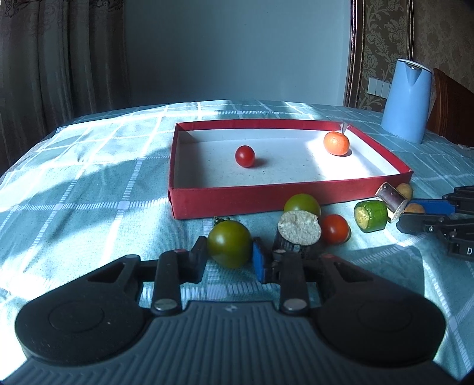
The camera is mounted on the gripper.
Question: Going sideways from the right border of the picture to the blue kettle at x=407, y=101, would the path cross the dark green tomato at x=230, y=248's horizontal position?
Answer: No.

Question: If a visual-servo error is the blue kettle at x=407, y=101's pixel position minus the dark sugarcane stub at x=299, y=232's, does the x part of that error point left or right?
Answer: Right.

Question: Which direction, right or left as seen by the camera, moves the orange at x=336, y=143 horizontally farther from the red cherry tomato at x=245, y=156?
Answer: Right.

